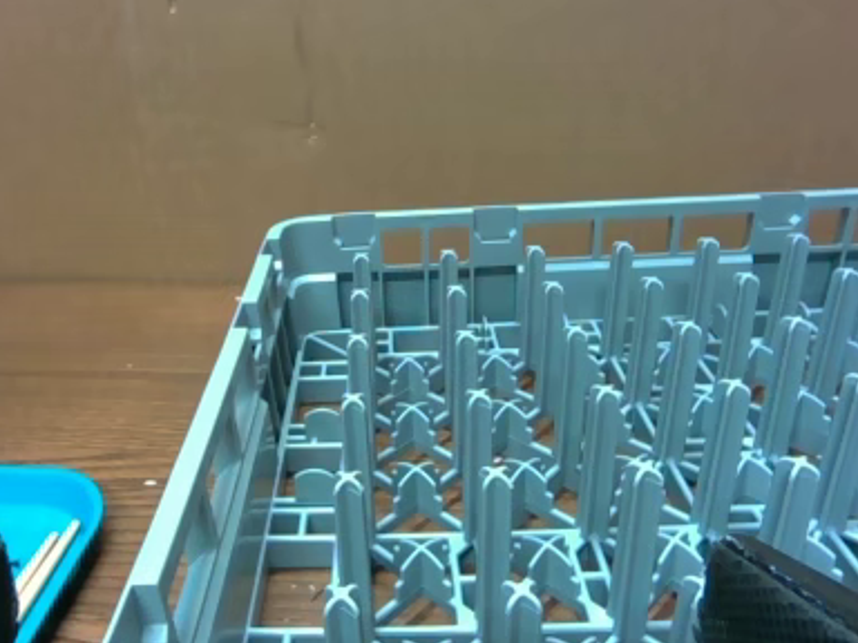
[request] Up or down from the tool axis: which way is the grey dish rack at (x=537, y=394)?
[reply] It's down in the gripper's frame.
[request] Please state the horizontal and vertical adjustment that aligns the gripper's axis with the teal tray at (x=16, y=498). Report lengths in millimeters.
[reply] Go 187 mm to the left and 190 mm down.
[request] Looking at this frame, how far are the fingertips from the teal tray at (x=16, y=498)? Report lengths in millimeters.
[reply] My estimate: 361 mm.
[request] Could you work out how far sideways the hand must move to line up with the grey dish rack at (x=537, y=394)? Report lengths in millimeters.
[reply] 109 mm to the right, approximately.
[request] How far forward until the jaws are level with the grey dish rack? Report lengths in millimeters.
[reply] It's 310 mm.
